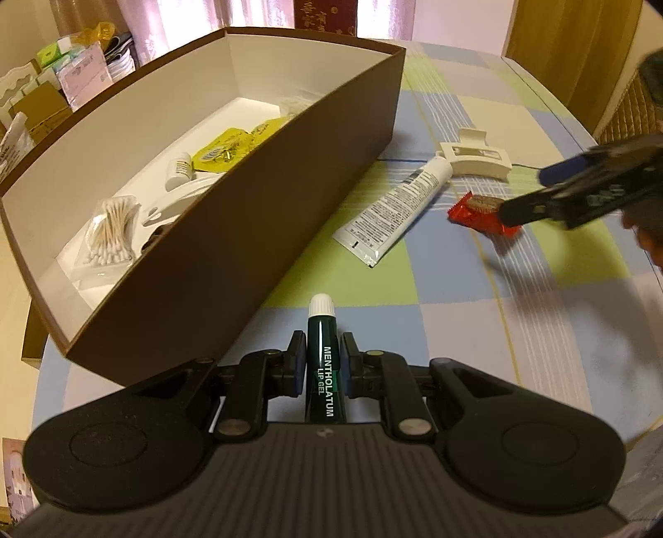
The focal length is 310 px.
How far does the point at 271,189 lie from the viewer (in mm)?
164

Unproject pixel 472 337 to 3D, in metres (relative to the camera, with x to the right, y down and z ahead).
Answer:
(0.110, 0.056, 0.206)

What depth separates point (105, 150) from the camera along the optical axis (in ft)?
0.840

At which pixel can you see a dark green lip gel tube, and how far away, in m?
(325, 364), 0.125 m

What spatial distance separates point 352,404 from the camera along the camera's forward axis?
178 millimetres

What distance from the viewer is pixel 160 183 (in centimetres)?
30.0

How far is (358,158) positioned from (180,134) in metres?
0.241

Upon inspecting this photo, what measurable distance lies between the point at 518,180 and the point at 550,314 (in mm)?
172

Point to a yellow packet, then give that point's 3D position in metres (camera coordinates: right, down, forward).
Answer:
(226, 149), at (-0.106, -0.123, 0.308)

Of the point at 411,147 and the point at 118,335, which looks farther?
the point at 411,147

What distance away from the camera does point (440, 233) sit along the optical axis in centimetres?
26.1

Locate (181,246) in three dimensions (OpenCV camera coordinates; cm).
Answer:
(-6.0, -0.7, 12.1)

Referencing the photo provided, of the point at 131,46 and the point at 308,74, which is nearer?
the point at 308,74

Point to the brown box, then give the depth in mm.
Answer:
[257, 232], 173 mm

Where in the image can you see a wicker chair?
[630,112]

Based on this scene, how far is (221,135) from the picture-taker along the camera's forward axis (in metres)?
0.334

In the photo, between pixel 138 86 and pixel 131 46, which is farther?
pixel 131 46

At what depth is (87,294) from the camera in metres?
0.226

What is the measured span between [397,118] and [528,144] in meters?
0.197

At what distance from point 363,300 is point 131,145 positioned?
304 millimetres

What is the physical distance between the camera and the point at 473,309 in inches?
8.62

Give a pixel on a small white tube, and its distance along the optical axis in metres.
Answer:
(180, 168), 0.276 metres
